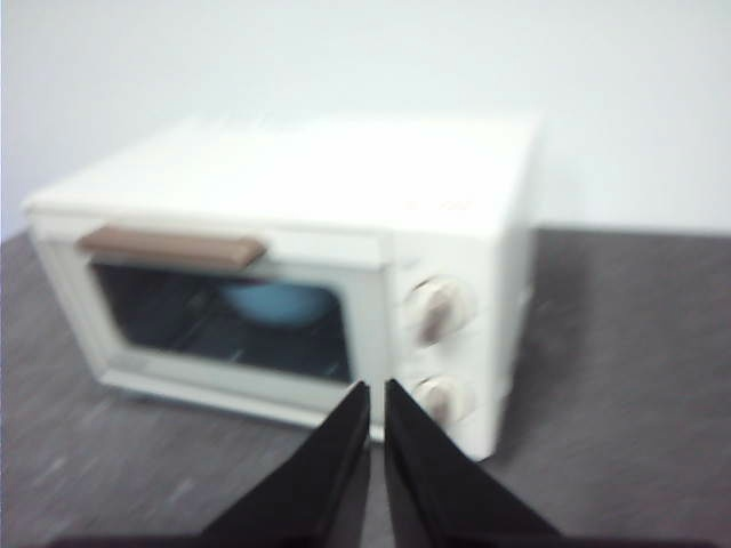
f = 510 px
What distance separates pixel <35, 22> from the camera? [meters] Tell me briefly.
About 0.744 metres.
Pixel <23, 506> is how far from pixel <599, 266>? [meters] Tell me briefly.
About 0.601 metres apart.
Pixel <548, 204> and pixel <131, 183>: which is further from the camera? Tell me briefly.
pixel <548, 204>
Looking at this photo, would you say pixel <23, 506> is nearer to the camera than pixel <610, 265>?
yep
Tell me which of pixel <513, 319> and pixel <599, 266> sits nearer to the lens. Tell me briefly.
Pixel <513, 319>, it seems.
